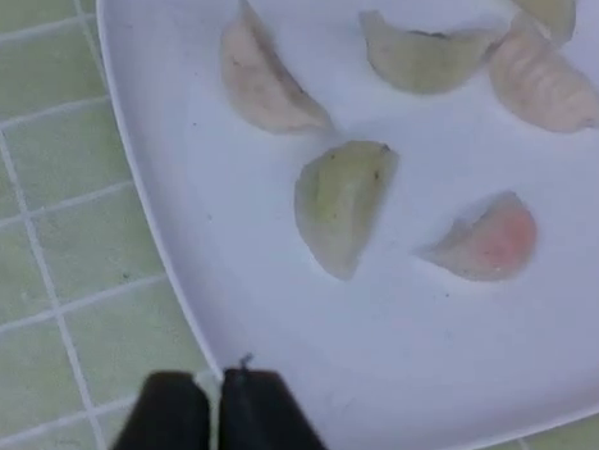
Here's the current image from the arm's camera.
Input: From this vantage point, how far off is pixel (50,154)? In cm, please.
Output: roughly 43.9 centimetres
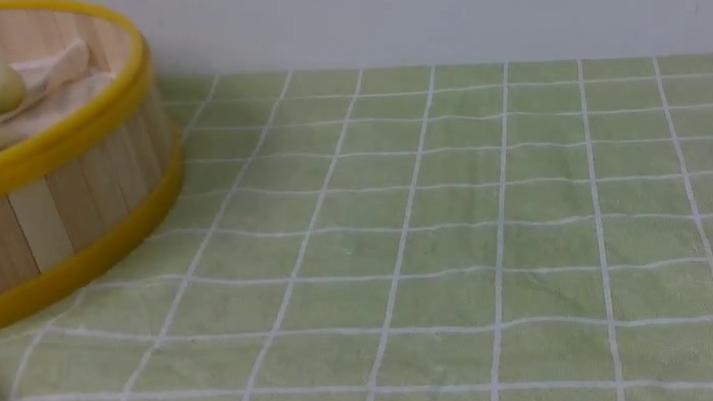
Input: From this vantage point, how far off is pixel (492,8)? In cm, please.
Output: roughly 58.2 centimetres
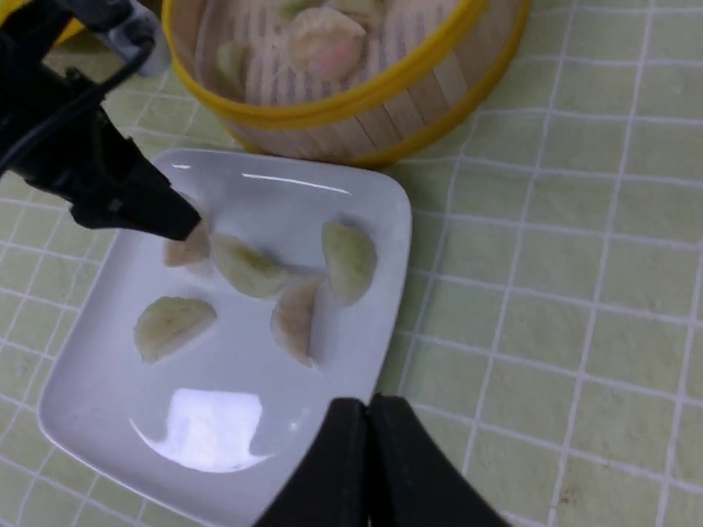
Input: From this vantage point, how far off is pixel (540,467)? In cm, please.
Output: roughly 33.5 centimetres
